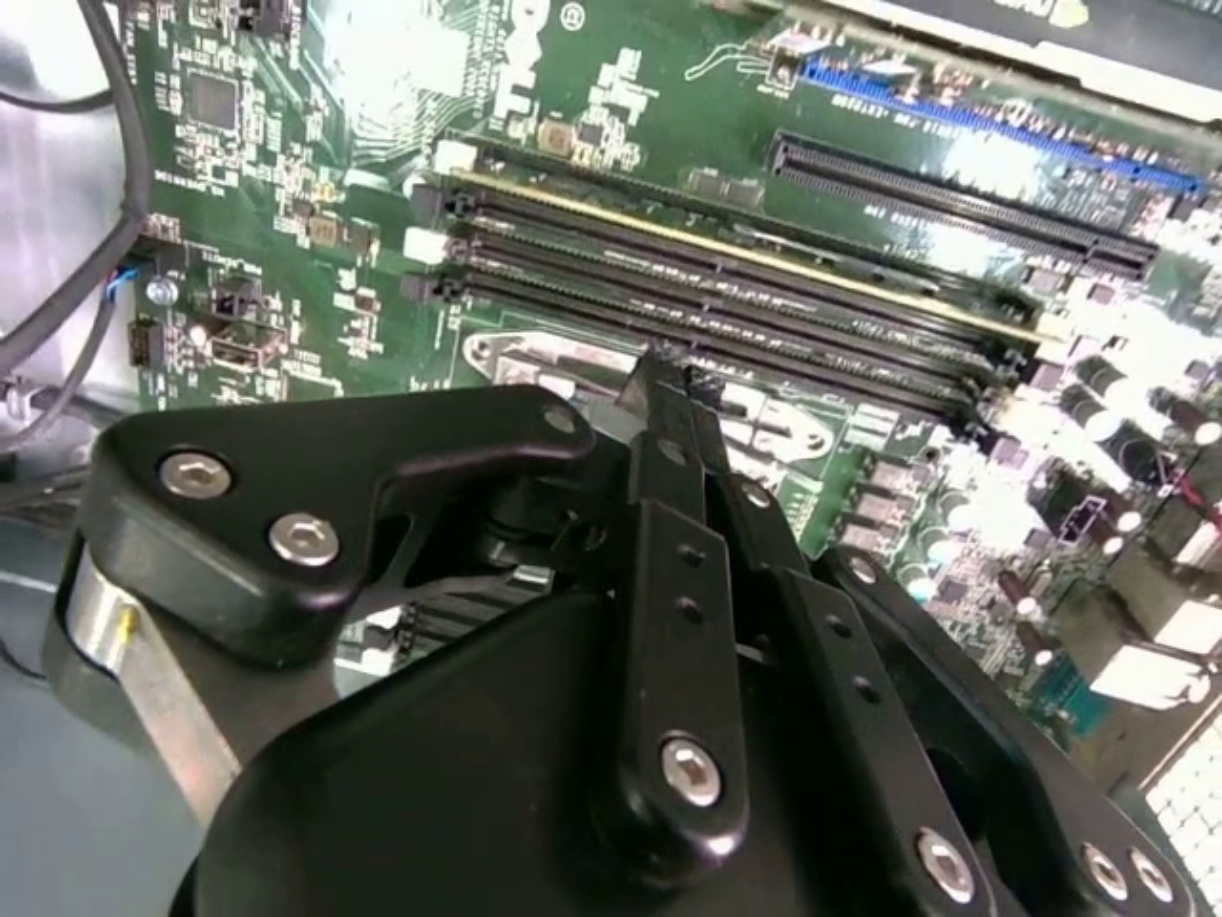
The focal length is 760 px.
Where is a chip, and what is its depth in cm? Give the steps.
Pixel: (210, 94)
Edge pixels: (186, 101), (237, 101)
Span in pixels = 237 - 186 = 51 px
Actual span ≈ 1.3 cm
Distance = focal length · actual span / span in pixels = 760 · 1.3 / 51 = 19.4 cm
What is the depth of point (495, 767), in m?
0.064
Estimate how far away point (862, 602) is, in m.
0.110
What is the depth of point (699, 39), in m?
0.165
